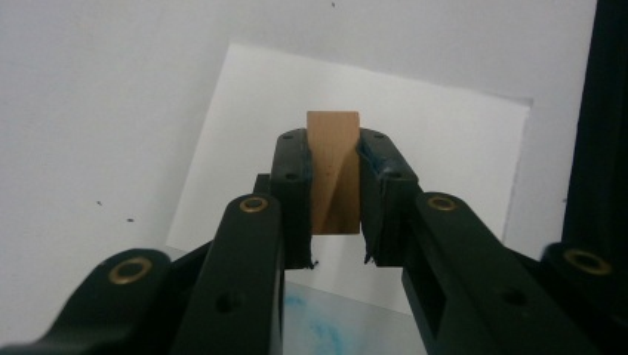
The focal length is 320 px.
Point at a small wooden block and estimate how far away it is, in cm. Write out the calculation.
Pixel: (332, 126)
Opposite edges: (333, 111), (333, 232)
Span in the image = 232 - 111 = 121 px
Actual span ~ 4.0 cm
Distance = focal length * actual span / span in the image = 320 * 4.0 / 121 = 10.6 cm
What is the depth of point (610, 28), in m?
0.148
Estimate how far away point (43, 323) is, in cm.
14.8
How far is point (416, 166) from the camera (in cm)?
14.6
